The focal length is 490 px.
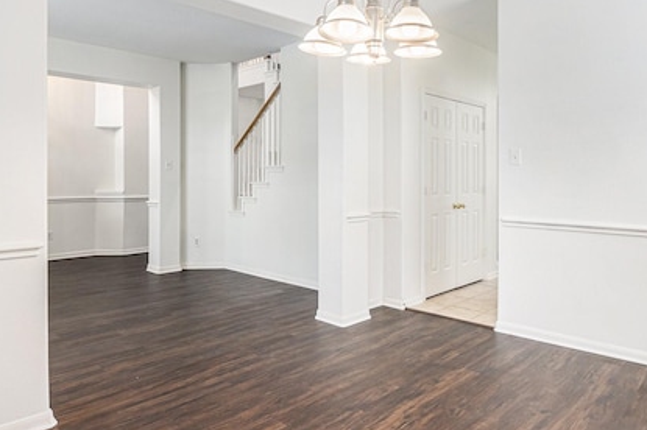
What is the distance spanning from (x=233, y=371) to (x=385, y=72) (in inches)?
112

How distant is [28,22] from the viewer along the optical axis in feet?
7.64

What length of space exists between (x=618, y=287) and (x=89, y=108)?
24.9 feet

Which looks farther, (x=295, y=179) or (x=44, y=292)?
(x=295, y=179)

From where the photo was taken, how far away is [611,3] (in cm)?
300

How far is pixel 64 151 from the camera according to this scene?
299 inches

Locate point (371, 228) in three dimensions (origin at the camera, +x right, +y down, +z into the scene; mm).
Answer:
(451, 116, 4399)

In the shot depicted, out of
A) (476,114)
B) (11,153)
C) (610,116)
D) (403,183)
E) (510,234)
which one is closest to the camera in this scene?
(11,153)

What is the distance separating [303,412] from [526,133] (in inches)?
96.4

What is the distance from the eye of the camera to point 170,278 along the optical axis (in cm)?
596

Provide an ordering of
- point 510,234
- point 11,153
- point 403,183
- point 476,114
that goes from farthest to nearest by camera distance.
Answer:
point 476,114
point 403,183
point 510,234
point 11,153

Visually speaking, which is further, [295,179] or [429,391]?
[295,179]

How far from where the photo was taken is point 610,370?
9.61 ft

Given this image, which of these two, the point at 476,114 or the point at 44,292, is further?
the point at 476,114

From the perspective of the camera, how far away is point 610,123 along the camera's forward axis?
305 centimetres

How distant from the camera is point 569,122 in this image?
323 cm

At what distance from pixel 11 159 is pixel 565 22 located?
11.2 ft

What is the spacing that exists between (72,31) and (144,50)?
0.83m

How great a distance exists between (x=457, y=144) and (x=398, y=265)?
1517 millimetres

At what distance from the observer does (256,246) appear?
6.01 metres

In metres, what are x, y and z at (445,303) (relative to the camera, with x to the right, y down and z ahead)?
(1.16, 0.83, 4.56)

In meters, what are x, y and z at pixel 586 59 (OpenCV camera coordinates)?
(1.80, -1.06, 3.13)

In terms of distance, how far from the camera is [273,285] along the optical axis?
17.8 ft
